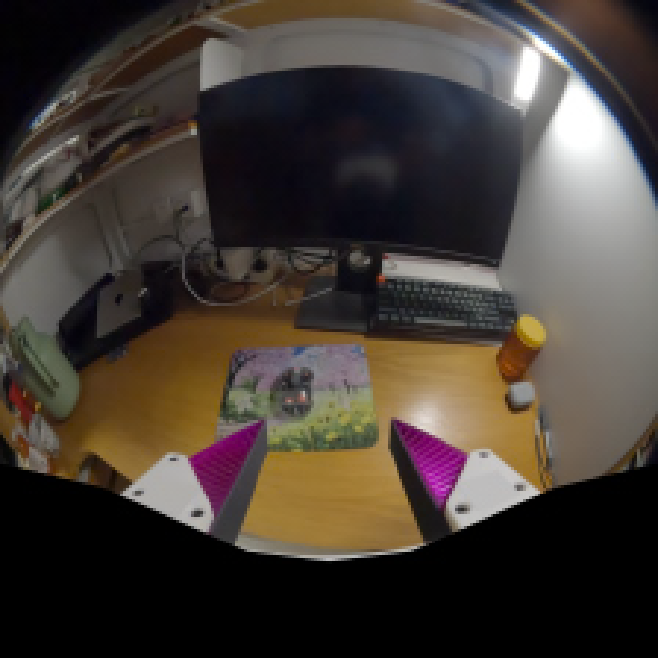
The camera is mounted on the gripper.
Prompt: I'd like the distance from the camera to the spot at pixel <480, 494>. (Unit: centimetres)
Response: The depth is 6.6 cm.

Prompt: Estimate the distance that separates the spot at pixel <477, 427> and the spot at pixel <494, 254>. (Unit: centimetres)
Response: Around 31.7 cm, point to point.

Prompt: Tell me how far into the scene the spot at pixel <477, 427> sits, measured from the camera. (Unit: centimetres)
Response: I'd say 37.3 cm.

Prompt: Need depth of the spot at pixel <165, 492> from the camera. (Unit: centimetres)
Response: It's roughly 6.8 cm from the lens.

